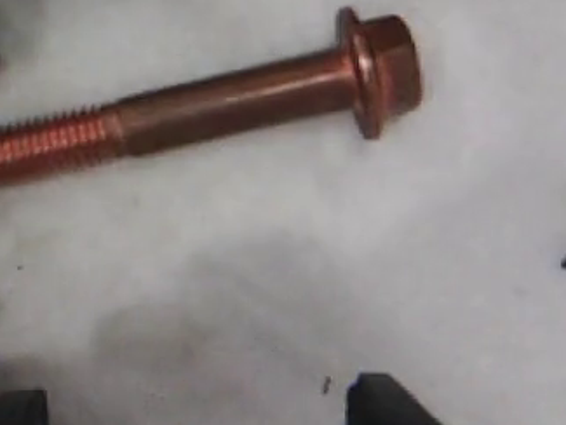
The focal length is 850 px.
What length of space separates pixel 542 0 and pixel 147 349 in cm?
8.8

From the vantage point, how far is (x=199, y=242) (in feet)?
0.470

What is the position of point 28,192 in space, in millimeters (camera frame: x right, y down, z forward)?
(-42, -3, 137)

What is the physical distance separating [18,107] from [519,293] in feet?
0.298

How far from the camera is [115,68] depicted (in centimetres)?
13.7

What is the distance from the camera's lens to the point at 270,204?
144 mm

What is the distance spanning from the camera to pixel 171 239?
0.142 m

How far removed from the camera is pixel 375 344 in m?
0.151

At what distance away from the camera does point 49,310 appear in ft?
0.462

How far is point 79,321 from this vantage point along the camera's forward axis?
142 millimetres

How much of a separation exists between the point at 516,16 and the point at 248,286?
0.063 meters

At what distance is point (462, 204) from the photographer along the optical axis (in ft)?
0.491

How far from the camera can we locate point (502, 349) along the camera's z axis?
0.508ft

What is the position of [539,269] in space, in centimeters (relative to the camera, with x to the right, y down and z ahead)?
(4.4, 1.0, 15.4)

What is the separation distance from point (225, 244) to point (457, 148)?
4.2 centimetres

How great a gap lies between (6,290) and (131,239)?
0.074ft

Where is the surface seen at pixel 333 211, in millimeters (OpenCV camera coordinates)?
(8, 0, 146)

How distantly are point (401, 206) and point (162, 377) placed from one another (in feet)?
0.164
